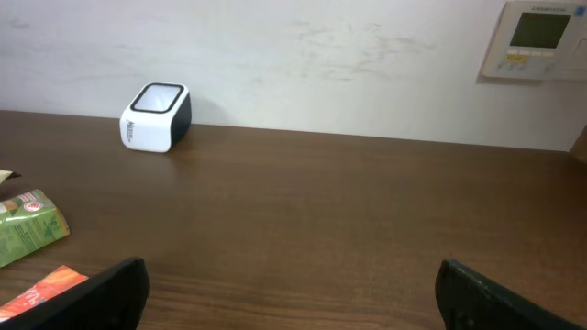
In tool terms, how much left/right and up/down until the tool tip points at the orange packet located at (64,279)? Report lengths in cm. Positive means right and up.
Answer: (-19.2, -12.1)
How much farther forward along the approach axis is the orange packet located at (64,279) than the fingertips? Report lengths in cm.
Answer: 11.3
